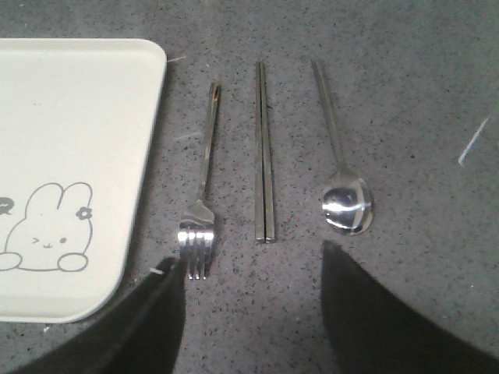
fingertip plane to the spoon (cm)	16.6
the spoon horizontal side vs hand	right
